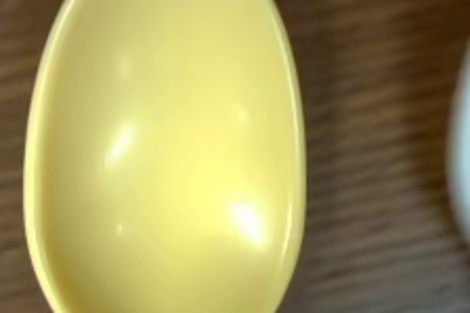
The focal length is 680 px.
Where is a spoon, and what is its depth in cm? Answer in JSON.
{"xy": [164, 179], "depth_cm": 8.1}
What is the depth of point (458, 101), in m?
0.088
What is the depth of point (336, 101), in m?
0.087
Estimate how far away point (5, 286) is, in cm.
9.1
